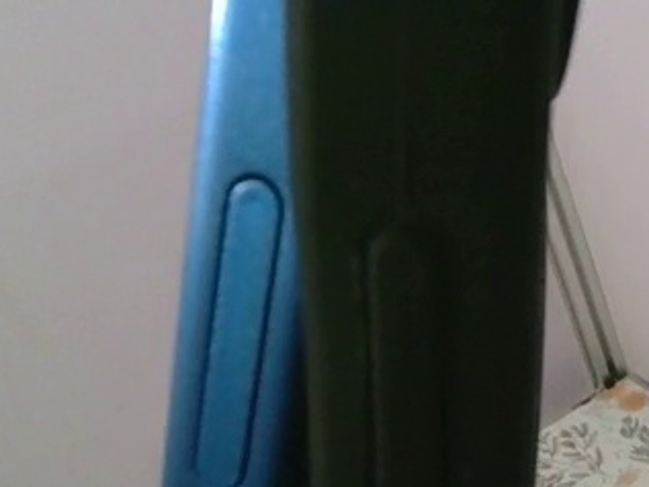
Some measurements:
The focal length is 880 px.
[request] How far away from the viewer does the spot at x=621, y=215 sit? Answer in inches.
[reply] 27.5
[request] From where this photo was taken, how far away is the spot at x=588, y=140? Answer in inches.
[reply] 27.3
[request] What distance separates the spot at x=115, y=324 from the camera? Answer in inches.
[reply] 28.7
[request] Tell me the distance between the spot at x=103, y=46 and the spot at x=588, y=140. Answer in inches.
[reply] 14.7
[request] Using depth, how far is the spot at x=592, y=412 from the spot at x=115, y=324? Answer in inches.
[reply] 16.7
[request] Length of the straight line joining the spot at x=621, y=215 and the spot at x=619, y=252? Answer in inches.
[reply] 1.8
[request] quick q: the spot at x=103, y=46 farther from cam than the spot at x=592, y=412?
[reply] no
